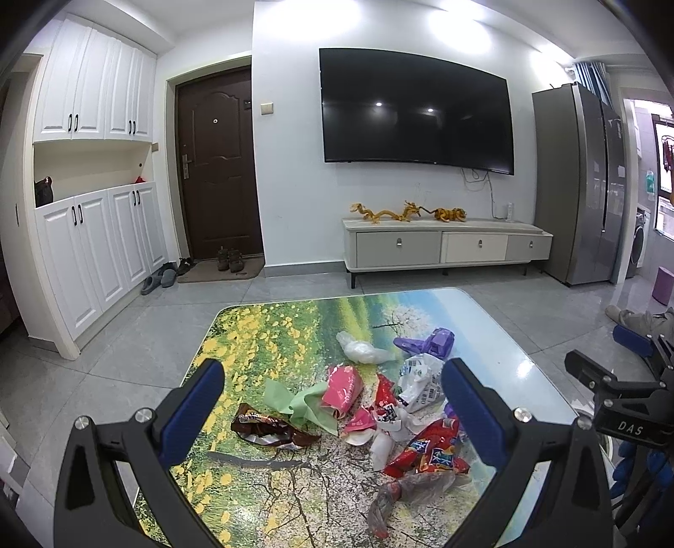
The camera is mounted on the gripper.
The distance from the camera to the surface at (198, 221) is 93.0in.
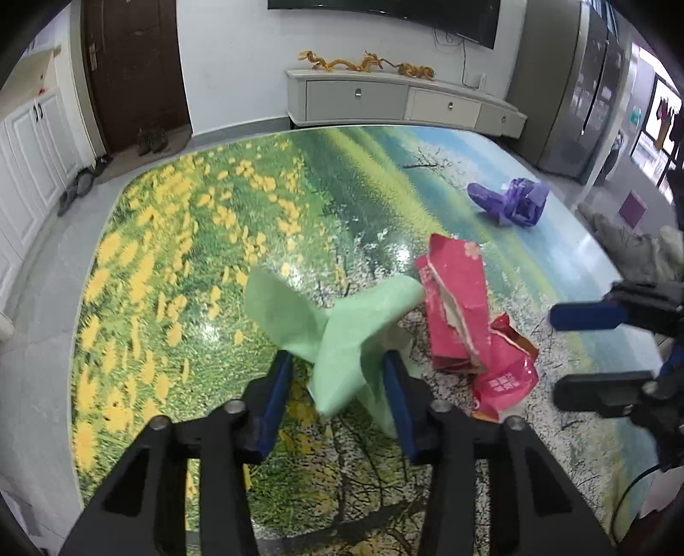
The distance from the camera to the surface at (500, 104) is 51.1in.
